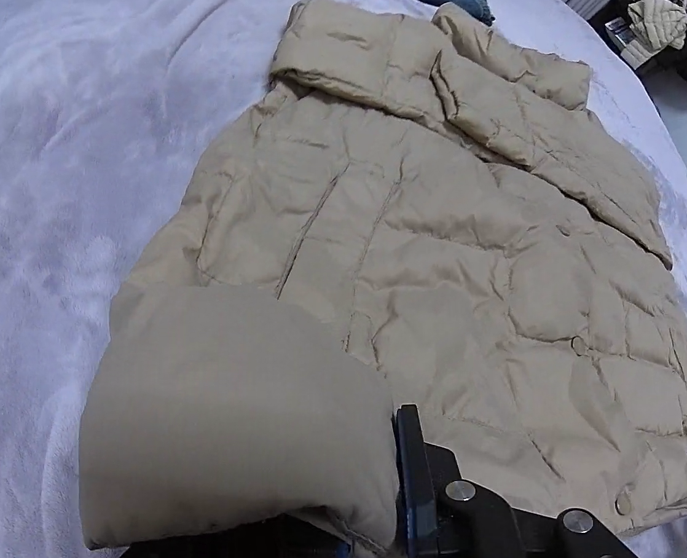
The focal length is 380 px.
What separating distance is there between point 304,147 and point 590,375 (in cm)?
26.0

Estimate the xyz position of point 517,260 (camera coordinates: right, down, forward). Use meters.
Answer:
(0.121, -0.015, 0.245)

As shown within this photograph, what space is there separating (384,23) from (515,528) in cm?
42.3

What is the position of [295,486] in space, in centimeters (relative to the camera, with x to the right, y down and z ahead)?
(-0.9, 3.6, 5.9)

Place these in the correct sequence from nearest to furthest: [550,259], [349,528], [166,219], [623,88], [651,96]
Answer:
[349,528], [166,219], [550,259], [623,88], [651,96]

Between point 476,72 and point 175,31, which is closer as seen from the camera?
point 175,31

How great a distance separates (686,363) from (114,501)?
0.517m

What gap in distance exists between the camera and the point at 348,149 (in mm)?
255

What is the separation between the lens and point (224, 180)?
7.94 inches

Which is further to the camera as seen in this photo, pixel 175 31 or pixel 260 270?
pixel 175 31

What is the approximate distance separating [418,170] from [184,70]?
207 mm

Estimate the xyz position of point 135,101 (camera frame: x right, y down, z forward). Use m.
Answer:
(-0.154, -0.134, 0.228)

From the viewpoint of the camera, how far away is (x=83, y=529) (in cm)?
5.1

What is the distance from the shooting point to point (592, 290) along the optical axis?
26.3cm

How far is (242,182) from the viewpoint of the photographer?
204 mm

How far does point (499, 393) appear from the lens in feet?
0.665

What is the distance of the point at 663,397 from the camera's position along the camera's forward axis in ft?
0.829

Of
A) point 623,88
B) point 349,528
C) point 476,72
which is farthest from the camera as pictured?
point 623,88

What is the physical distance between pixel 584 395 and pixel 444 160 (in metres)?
0.201

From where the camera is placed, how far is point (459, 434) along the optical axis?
0.575 ft

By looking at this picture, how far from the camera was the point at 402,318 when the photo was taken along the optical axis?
0.692 ft

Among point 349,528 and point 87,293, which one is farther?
point 87,293

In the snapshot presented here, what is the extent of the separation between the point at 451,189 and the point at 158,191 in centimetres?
19.8
